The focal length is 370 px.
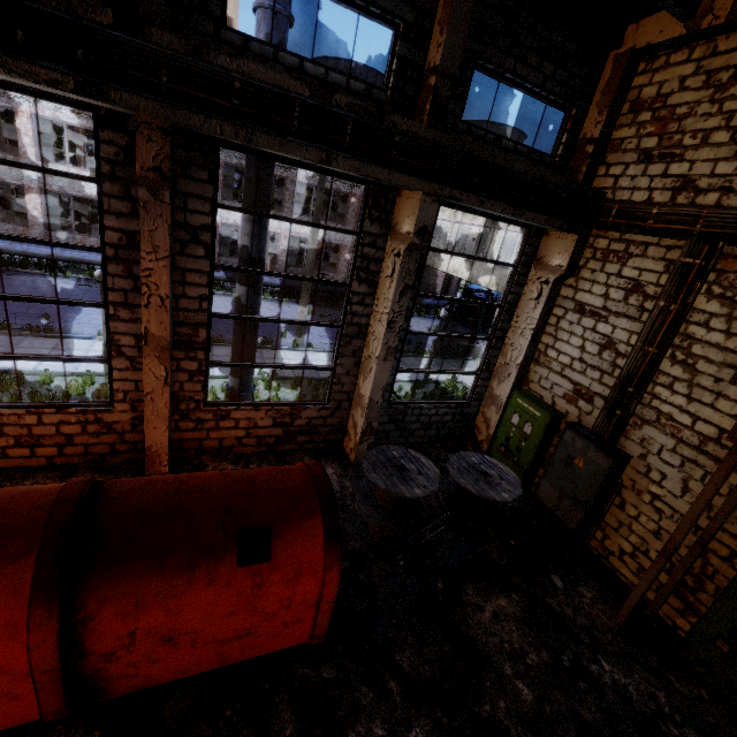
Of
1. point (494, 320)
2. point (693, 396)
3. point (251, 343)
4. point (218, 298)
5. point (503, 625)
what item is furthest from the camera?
point (218, 298)

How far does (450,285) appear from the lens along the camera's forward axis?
2992 centimetres

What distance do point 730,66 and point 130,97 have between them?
9812 millimetres

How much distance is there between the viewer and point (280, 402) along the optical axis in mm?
8742

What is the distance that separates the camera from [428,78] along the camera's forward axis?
264 inches

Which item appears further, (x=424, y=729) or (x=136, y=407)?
(x=136, y=407)

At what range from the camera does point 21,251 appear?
1902 centimetres

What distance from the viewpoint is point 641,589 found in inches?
247

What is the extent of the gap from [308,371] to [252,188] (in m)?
8.62

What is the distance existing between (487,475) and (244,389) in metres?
6.08

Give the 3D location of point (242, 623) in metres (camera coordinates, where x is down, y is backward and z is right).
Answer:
(3.21, -4.63, -1.59)

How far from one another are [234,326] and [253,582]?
580cm

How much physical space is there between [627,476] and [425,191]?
7.19 metres

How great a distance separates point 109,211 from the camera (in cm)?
601

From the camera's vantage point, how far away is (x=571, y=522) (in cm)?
838

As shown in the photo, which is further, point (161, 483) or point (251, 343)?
point (251, 343)

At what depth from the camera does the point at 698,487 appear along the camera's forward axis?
6.72 meters

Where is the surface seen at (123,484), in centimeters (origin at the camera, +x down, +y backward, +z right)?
(147, -470, -312)

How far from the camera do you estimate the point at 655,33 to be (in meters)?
7.25

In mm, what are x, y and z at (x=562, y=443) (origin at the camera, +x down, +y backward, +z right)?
(1770, -8648, 4554)

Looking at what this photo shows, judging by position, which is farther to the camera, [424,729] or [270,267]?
[270,267]

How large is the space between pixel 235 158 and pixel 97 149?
19.8 meters

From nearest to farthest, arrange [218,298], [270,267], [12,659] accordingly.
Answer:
[12,659], [218,298], [270,267]
